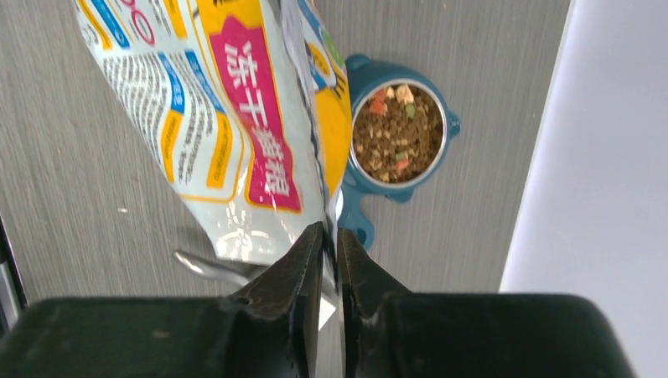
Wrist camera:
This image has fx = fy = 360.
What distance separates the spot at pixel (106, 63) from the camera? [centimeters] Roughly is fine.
22 centimeters
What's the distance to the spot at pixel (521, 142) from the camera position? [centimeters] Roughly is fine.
58 centimeters
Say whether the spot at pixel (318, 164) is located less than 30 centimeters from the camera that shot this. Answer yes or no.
yes
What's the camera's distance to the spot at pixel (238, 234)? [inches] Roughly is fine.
7 inches
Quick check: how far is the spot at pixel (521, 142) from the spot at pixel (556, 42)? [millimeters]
155 millimeters
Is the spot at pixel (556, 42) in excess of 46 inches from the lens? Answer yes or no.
no
